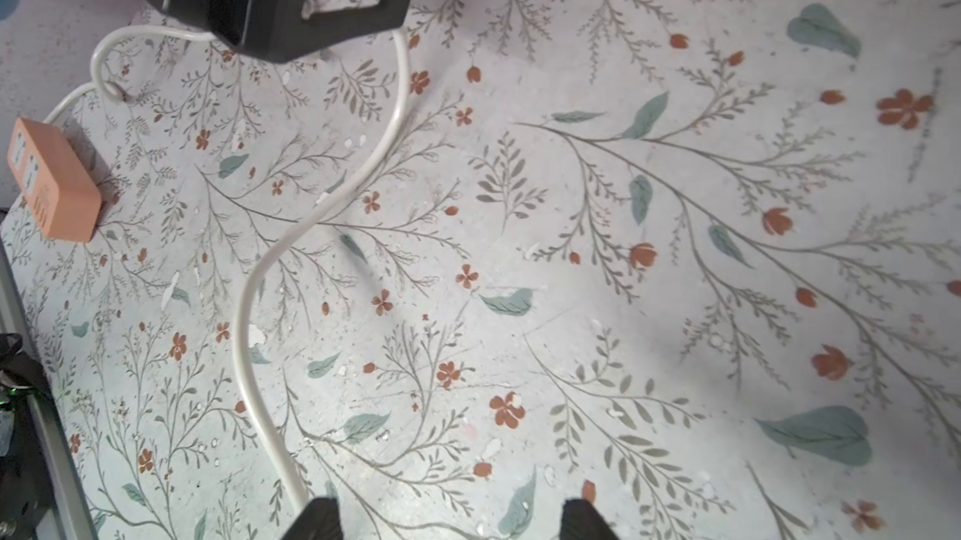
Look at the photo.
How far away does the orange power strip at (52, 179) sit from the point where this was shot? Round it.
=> 0.39 meters
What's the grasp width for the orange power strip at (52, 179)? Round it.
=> 0.06 meters
